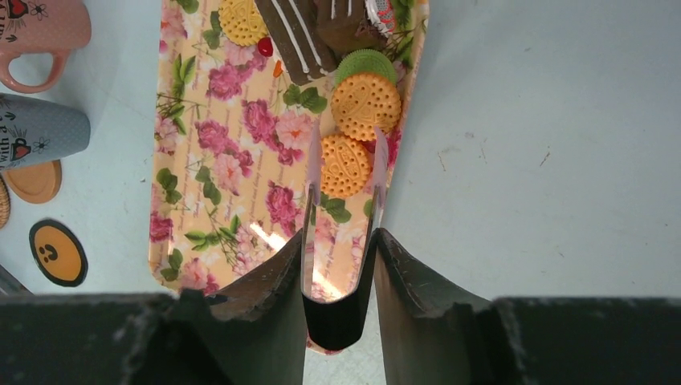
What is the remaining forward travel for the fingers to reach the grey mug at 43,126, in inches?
6.2 inches forward.

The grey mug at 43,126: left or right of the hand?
Should be left.

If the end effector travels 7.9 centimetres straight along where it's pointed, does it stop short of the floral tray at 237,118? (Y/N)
Y.

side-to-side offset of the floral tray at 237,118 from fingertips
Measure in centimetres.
About 8.8 centimetres to the left, I think.

